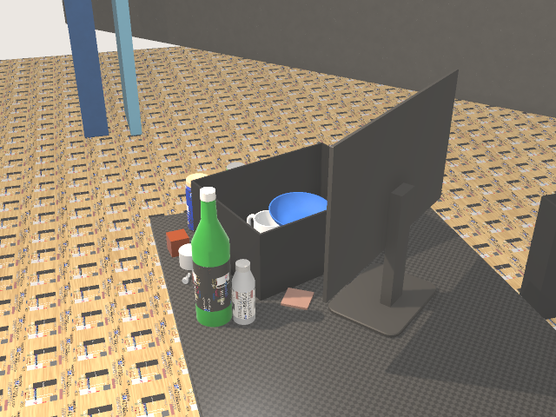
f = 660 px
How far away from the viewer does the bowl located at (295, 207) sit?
1.61 metres
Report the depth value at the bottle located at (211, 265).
1.30 metres
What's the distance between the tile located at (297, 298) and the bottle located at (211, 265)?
0.25 metres
